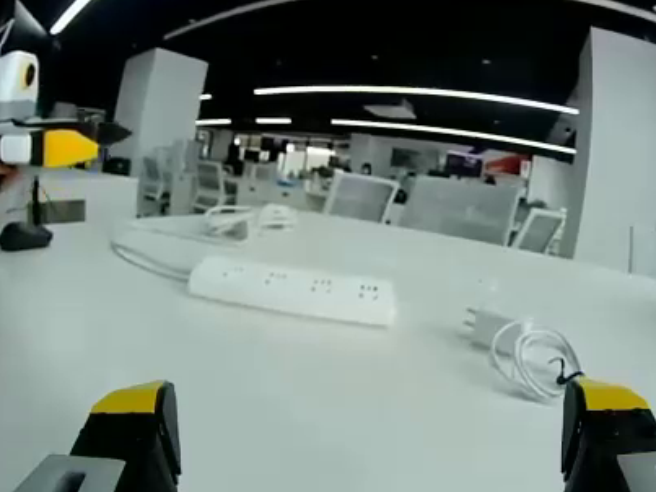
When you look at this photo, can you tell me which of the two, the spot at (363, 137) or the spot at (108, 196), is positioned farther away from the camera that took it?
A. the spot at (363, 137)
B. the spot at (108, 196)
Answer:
A
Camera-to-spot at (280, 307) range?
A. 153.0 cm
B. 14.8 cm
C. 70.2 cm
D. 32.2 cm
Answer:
D
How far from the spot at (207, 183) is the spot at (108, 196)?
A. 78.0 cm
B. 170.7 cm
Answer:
B
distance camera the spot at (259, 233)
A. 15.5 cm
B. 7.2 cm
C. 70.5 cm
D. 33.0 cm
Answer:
C
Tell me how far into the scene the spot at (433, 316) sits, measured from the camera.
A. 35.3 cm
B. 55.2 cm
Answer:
A
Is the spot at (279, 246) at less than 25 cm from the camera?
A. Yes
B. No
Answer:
B
